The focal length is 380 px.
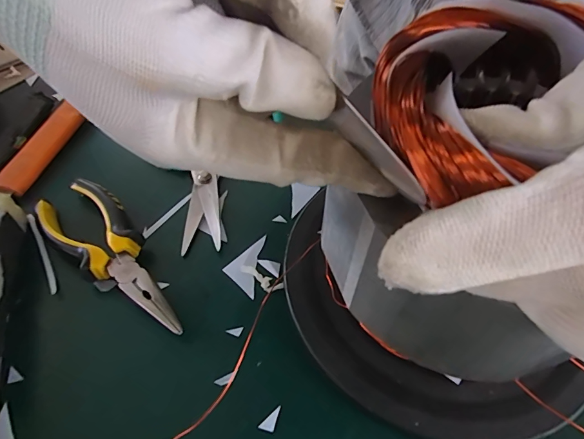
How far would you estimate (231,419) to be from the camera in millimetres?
207

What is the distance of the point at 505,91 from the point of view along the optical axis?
7.54 inches

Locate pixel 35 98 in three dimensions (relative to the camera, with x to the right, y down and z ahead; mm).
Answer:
(-252, -119, 375)

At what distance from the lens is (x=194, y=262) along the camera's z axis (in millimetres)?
264

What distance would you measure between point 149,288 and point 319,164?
15.4 cm

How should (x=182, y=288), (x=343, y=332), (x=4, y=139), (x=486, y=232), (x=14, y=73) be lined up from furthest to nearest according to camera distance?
(x=14, y=73)
(x=4, y=139)
(x=182, y=288)
(x=343, y=332)
(x=486, y=232)

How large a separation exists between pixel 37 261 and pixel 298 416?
20.1cm

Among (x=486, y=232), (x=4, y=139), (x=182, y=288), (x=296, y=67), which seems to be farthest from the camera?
(x=4, y=139)

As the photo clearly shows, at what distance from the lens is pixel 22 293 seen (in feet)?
0.806

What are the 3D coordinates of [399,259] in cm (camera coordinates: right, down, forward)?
(2.7, 1.0, 9.4)

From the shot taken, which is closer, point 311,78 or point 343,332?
point 311,78

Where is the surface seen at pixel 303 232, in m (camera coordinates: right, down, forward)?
(0.008, 0.009, 0.266)

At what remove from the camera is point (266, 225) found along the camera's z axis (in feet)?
0.929

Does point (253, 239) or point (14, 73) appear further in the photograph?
point (14, 73)

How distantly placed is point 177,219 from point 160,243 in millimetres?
23

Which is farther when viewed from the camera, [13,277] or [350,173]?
[13,277]

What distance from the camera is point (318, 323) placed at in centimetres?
23.1

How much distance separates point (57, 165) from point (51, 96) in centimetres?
10.4

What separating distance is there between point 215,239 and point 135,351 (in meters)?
0.087

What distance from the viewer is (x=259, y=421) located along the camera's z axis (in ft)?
0.676

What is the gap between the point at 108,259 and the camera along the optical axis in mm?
248

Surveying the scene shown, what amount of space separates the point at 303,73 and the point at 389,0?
0.980 feet

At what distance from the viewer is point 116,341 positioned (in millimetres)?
241
